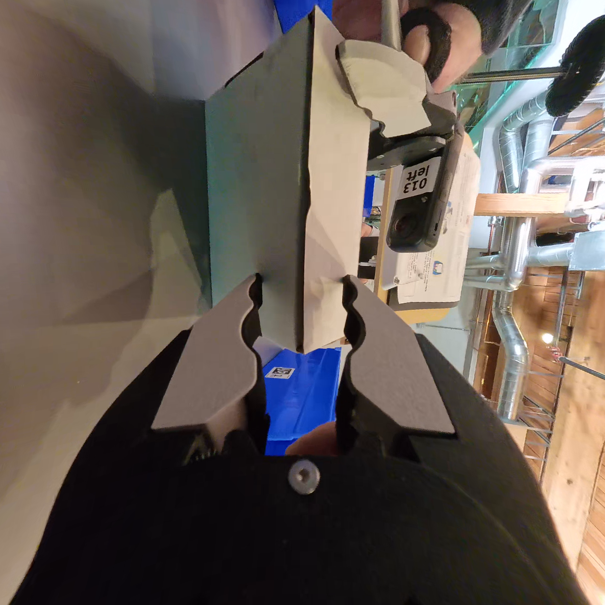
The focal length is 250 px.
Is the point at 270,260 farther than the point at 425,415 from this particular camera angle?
Yes

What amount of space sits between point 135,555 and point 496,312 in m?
4.18

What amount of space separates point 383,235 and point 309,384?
24.5cm

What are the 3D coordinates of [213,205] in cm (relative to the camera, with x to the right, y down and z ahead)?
(-6.3, -6.9, 17.9)

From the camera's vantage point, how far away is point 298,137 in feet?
0.39

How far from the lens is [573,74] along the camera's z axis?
1.38m

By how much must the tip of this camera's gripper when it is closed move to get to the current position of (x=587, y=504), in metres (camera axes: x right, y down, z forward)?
(2.957, 2.118, 2.485)

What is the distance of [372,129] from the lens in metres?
0.20

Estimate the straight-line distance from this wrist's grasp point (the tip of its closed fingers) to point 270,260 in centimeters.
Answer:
2.3

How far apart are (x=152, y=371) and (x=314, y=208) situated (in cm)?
9.8

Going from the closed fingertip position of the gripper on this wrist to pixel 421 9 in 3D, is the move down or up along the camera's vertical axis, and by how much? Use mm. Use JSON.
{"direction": "up", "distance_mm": 138}

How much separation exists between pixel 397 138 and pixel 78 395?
0.24m

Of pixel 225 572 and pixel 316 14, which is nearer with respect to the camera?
pixel 225 572

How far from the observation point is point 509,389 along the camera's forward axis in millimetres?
2952

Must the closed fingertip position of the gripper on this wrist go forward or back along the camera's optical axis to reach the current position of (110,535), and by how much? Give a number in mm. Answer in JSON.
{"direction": "back", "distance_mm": 110}

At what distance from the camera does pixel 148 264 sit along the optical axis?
0.14 meters

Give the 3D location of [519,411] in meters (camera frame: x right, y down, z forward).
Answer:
(2.998, 1.511, 3.502)

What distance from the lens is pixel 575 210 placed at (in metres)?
2.12

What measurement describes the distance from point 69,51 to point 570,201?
3277 mm

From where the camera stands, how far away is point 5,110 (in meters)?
0.08

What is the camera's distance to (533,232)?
2.72 metres

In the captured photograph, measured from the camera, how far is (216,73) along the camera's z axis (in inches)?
7.47

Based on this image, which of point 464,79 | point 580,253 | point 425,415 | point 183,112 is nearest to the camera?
point 425,415

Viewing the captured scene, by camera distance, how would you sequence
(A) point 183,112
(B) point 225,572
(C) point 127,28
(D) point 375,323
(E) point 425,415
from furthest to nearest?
(A) point 183,112
(C) point 127,28
(D) point 375,323
(E) point 425,415
(B) point 225,572

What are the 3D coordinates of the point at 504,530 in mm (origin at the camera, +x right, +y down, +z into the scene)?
(37, 41, 46)

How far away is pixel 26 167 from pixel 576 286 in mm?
4277

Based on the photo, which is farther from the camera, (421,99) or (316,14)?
(421,99)
